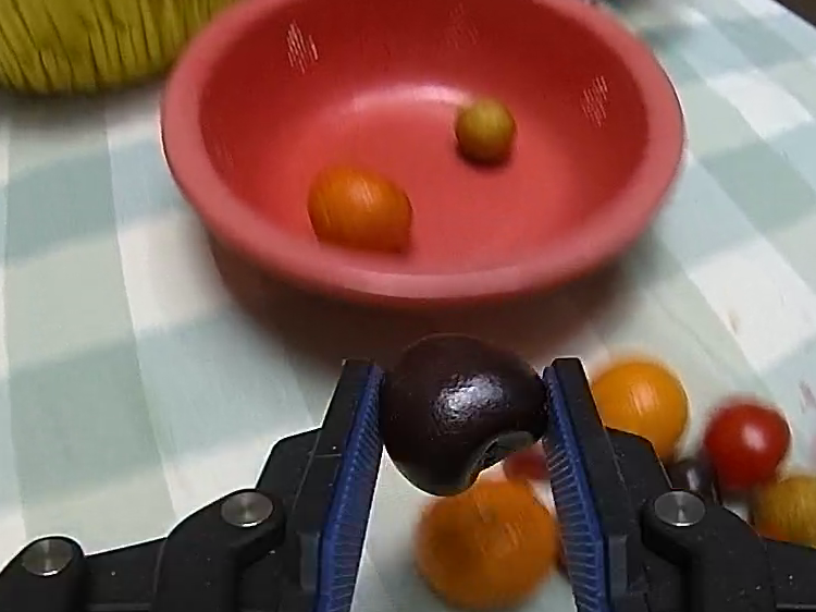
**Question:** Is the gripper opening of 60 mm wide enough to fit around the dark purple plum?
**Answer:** yes

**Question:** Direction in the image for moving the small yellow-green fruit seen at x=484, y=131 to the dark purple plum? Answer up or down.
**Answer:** down

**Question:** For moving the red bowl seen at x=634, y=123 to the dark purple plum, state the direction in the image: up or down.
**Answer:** down

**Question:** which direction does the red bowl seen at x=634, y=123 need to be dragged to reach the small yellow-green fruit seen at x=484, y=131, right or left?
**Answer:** left

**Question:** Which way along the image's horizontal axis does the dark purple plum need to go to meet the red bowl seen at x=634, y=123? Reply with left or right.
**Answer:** right

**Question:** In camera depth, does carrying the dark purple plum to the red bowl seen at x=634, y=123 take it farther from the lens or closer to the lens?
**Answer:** farther

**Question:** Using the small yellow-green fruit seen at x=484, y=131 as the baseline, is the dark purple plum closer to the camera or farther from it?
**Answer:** closer

